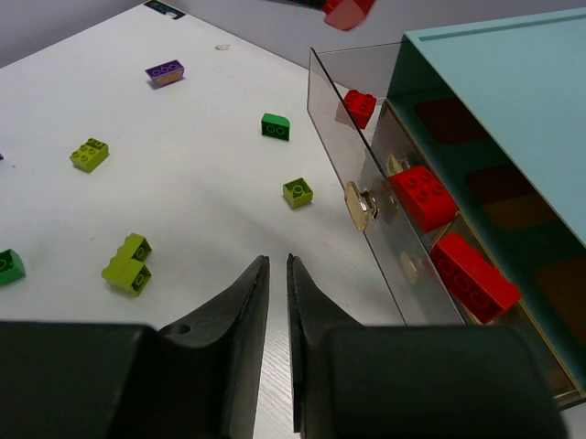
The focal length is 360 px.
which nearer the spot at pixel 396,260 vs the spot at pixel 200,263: spot at pixel 396,260
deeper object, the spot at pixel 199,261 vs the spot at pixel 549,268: spot at pixel 199,261
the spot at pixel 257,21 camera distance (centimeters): 70.7
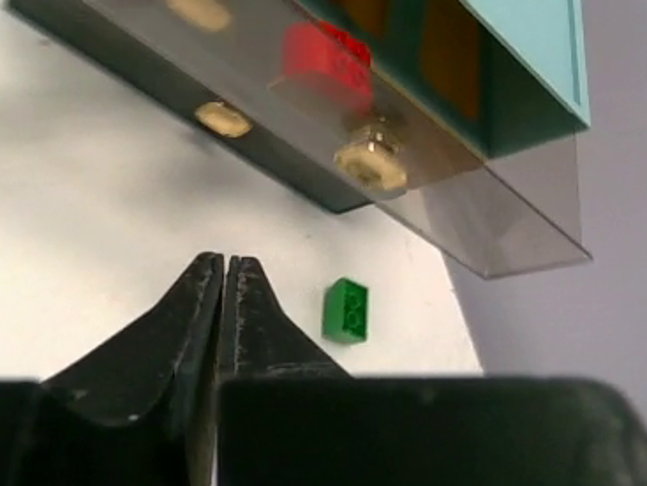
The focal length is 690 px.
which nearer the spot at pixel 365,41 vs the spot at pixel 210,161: spot at pixel 365,41
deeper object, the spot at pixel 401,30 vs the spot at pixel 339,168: spot at pixel 401,30
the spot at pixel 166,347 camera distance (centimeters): 9.1
